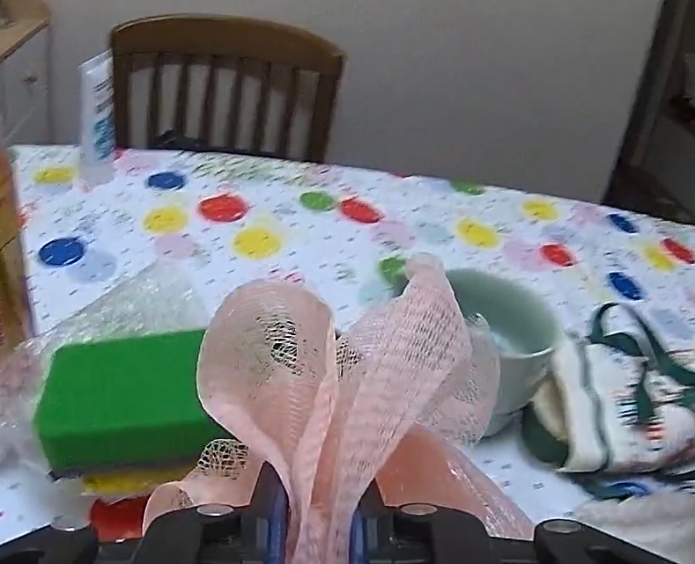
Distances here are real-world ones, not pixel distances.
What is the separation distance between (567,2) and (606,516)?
1.231 meters

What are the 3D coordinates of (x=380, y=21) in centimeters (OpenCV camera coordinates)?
(7.0, -52.2, 125.1)

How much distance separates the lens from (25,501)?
294mm

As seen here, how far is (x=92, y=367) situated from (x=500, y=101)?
125.7 cm

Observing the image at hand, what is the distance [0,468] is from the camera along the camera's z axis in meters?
0.306

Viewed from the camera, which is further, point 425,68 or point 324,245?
point 425,68

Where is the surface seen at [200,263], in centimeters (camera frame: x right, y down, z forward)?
(-11.4, -1.5, 50.5)

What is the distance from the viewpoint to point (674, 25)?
2786 millimetres

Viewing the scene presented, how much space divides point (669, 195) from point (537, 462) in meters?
2.934

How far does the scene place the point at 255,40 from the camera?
1.181 metres

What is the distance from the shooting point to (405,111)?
1365 mm

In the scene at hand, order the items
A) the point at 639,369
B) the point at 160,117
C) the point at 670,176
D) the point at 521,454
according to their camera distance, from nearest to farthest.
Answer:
the point at 521,454
the point at 639,369
the point at 160,117
the point at 670,176

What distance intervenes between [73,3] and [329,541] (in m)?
1.281

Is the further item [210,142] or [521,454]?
[210,142]

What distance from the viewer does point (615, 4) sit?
1.285 meters

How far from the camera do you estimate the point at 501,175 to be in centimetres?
147.9

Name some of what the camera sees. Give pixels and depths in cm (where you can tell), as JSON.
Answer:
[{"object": "pink mesh puff", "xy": [321, 403]}, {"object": "table", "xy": [232, 226], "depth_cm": 56.0}]

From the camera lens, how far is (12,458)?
31.4 cm
